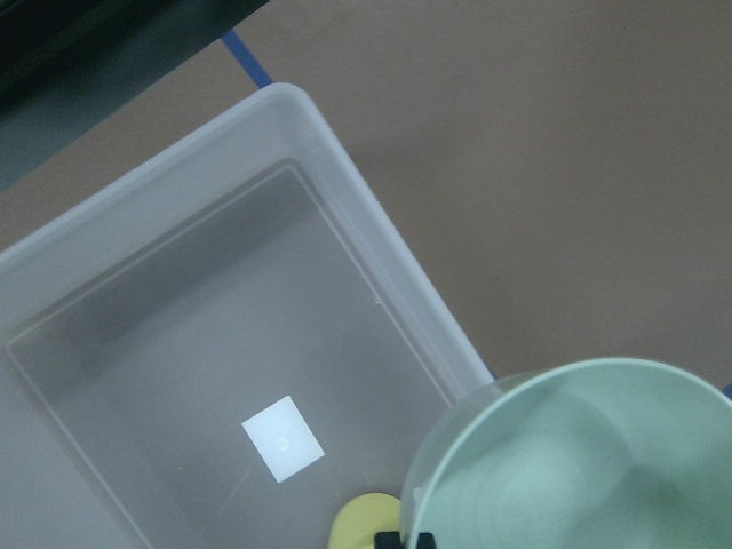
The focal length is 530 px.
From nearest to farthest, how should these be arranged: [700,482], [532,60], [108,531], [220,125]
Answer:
[700,482] < [220,125] < [108,531] < [532,60]

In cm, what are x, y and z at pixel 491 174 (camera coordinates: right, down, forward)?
(8.4, -7.0, 36.0)

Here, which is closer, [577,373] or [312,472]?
[577,373]

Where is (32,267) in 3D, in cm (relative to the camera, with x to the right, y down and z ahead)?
(-16.6, -0.5, 26.5)

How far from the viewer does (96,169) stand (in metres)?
0.335

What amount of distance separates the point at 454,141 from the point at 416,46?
6.7 cm

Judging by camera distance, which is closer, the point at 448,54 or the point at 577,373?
the point at 577,373

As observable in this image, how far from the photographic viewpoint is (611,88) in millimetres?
369

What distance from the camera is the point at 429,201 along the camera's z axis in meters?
0.355

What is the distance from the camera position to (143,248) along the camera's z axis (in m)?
0.336

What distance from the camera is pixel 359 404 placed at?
351 mm

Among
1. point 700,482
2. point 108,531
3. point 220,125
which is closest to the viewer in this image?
point 700,482

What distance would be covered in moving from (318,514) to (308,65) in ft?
0.961

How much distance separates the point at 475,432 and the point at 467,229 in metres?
0.177

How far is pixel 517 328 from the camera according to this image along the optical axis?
0.363 metres

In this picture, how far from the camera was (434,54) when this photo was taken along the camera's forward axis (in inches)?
13.97

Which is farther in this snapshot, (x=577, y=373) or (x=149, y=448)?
(x=149, y=448)

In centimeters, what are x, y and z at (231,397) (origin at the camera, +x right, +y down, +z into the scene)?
(-8.6, 7.7, 34.1)

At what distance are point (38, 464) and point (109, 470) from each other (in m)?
0.043

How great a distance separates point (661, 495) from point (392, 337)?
0.180m

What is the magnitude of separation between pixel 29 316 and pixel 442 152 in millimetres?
281

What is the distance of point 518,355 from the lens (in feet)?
1.193

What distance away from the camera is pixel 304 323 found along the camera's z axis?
34.6 centimetres
